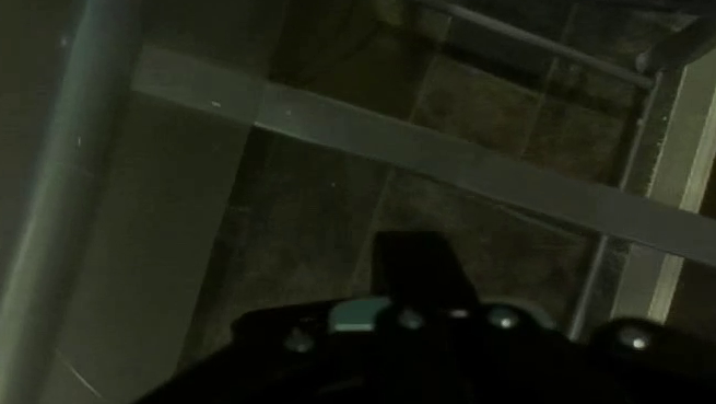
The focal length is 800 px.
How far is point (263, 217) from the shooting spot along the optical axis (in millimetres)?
266

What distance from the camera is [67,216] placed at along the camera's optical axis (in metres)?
0.237

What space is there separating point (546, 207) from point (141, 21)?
5.68 inches

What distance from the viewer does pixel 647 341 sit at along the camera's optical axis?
12.3 cm

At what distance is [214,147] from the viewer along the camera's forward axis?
0.810ft

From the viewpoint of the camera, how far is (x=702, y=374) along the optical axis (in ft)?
0.384

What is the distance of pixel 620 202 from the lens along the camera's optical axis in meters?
0.283

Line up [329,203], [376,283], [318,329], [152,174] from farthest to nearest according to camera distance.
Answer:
[329,203] → [152,174] → [376,283] → [318,329]

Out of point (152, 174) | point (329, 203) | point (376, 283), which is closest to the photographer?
point (376, 283)

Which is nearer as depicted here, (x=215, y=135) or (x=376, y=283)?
(x=376, y=283)

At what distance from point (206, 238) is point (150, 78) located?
52mm

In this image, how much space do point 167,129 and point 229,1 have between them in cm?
4.4

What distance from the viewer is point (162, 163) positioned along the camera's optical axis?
0.244 metres

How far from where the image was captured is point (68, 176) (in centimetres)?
23.6

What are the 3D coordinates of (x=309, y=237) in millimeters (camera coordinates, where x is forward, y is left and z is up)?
(271, 17, -12)

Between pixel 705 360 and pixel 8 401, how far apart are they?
0.201 m

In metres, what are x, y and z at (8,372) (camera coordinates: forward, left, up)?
(0.238, 0.108, -0.053)

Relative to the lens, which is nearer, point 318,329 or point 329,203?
point 318,329

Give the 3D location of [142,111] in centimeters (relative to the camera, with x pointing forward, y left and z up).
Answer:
(24.1, 6.6, 2.8)

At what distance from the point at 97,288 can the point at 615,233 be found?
0.568 feet

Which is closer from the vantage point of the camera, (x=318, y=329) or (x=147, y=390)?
(x=318, y=329)

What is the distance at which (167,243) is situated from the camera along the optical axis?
0.807ft

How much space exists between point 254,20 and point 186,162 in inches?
1.92
